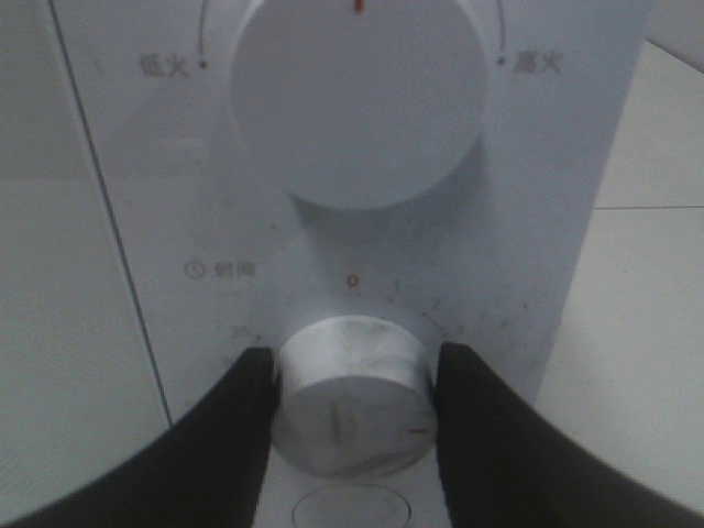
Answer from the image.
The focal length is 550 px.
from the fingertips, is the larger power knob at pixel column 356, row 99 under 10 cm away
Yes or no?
yes
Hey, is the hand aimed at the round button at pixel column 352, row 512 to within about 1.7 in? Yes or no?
no
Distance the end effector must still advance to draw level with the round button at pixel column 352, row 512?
Along the tool axis, the round button at pixel column 352, row 512 sits beyond the tool tip by 1.9 cm.
